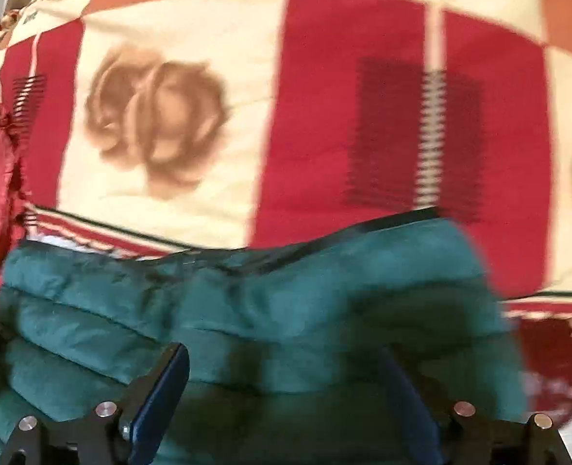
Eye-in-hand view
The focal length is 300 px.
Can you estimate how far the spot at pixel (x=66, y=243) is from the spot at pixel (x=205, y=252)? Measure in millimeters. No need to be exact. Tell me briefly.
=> Straight line: 232 mm.
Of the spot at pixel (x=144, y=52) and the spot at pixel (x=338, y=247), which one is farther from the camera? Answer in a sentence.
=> I think the spot at pixel (x=144, y=52).
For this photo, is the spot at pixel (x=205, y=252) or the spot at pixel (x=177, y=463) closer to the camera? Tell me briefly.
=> The spot at pixel (x=177, y=463), I think.
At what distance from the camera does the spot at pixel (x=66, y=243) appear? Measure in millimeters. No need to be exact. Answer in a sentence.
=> It's about 323 mm away.
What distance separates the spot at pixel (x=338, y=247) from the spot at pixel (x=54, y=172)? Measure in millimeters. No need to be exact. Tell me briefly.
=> About 373 mm.
